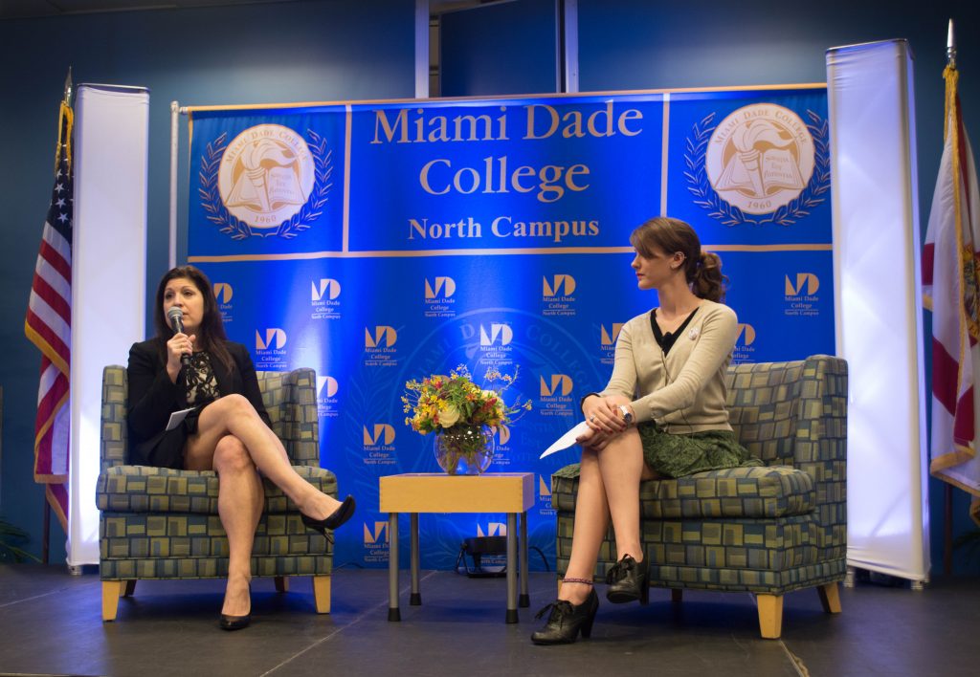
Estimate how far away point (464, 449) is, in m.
3.477
